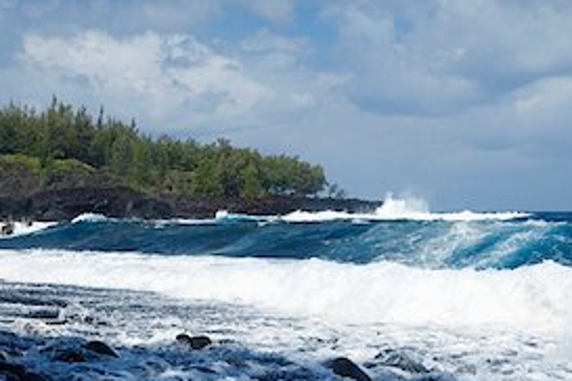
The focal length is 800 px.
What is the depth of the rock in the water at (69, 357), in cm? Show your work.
Edges: (54, 355), (86, 359)
Physical size ≈ 34.0 cm
Size in pixels = √((86 − 54)² + (359 − 355)²) = 32 px
Distance = focal length × physical size / size in pixels = 800 × 34.0 / 32 = 850.0 cm
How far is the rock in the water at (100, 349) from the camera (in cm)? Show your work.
Edges: (84, 345), (117, 355)
Physical size ≈ 39.8 cm
Size in pixels = √((117 − 84)² + (355 − 345)²) = 34 px
Distance = focal length × physical size / size in pixels = 800 × 39.8 / 34 = 936.5 cm
